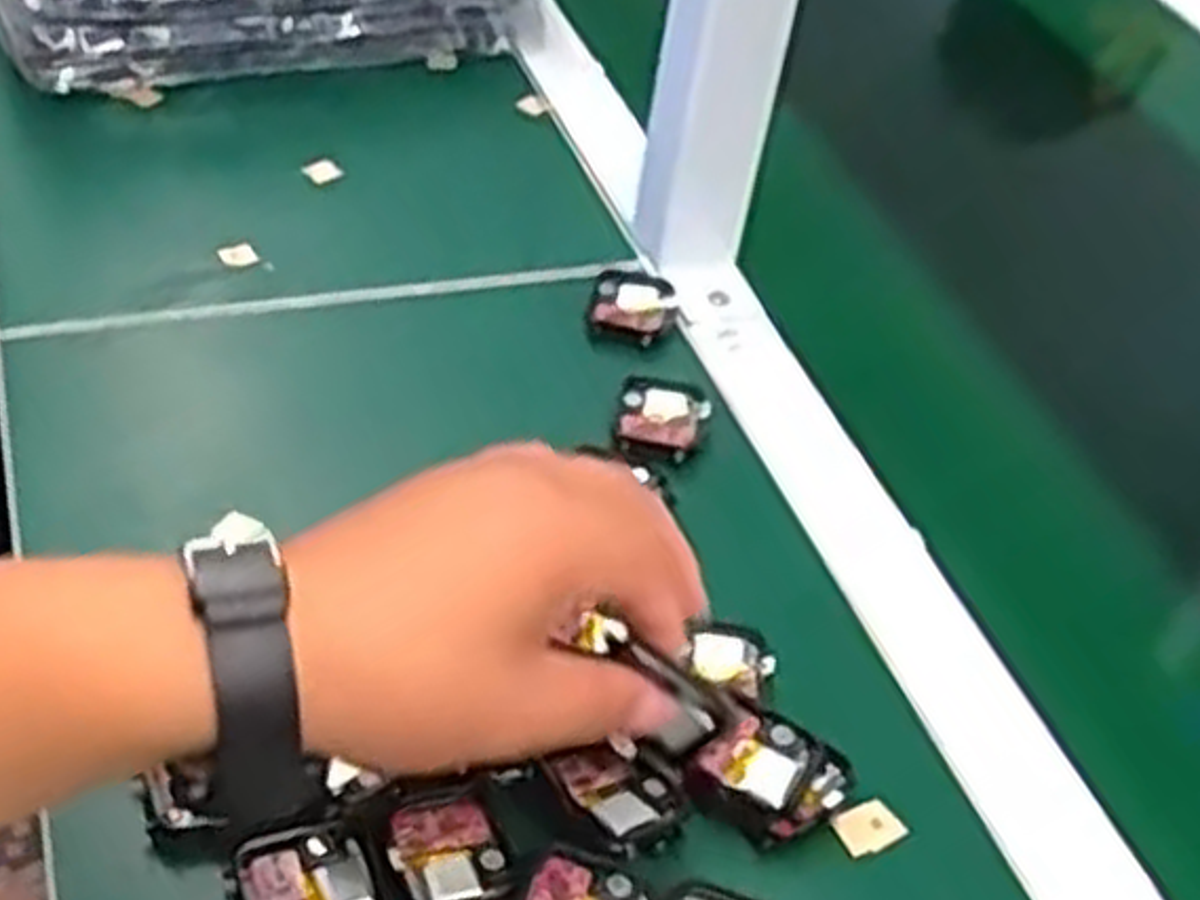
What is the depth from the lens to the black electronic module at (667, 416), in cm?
62.1
